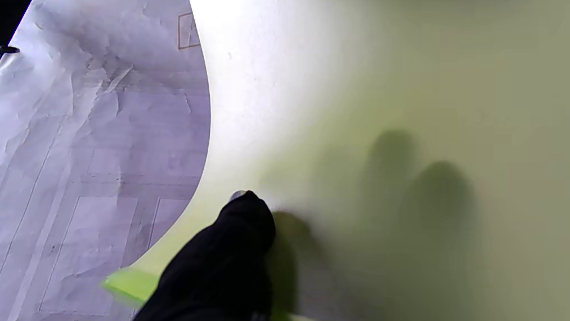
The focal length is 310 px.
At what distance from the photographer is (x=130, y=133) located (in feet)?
2.25

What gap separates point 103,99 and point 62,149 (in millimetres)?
145

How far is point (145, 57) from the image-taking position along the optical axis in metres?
0.80

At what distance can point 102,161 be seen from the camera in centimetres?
65.3

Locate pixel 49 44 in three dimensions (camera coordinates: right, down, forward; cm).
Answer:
(-62.8, -30.9, 84.3)

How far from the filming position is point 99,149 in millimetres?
669

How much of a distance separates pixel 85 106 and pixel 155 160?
9.57 inches

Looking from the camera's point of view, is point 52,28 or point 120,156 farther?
point 52,28

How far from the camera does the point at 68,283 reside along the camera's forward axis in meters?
0.54

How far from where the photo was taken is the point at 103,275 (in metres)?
0.54

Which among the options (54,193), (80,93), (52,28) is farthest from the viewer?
(52,28)

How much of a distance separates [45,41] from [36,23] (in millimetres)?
97

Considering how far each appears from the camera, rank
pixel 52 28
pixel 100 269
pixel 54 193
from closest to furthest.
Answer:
pixel 100 269
pixel 54 193
pixel 52 28

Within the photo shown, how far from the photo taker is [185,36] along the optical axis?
2.603 ft

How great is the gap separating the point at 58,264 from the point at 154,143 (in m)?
0.29

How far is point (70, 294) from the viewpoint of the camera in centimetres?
52.9

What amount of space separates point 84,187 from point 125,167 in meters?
0.09

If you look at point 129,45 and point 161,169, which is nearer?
point 161,169

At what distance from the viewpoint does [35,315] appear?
0.51 meters

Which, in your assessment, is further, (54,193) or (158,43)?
(158,43)

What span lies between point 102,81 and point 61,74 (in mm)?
118

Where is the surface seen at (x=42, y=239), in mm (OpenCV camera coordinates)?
(-461, 151, 578)

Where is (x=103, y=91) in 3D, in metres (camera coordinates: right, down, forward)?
(-0.433, -0.163, 0.748)
